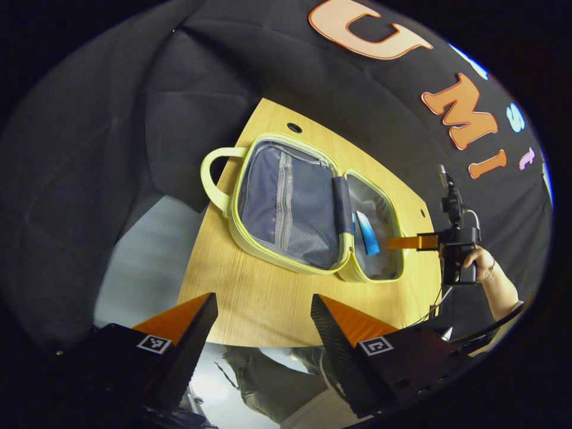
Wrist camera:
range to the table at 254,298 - 28.6cm
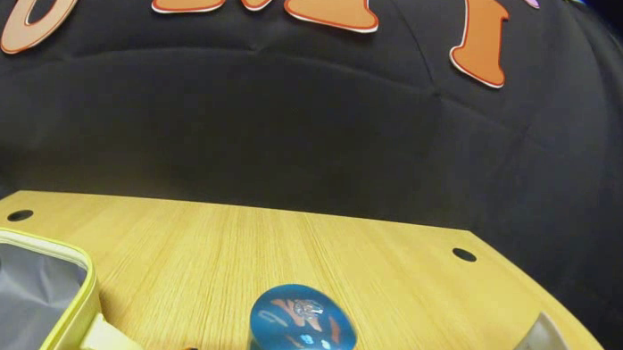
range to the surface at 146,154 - 47.8cm
